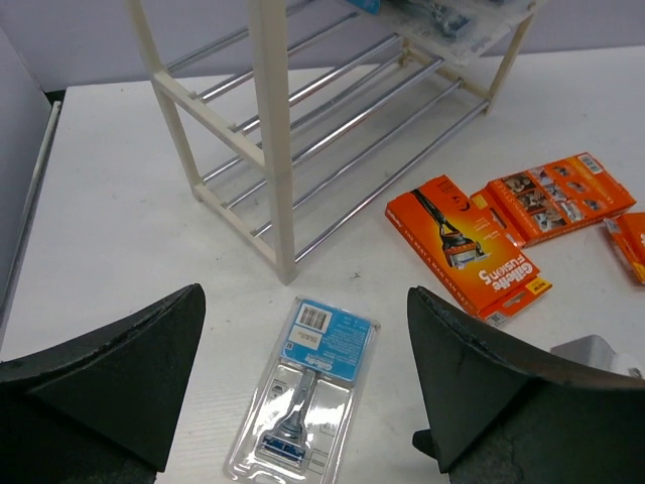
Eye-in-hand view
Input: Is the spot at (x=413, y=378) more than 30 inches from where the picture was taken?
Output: no
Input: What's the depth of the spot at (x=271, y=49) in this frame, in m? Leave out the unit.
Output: 0.219
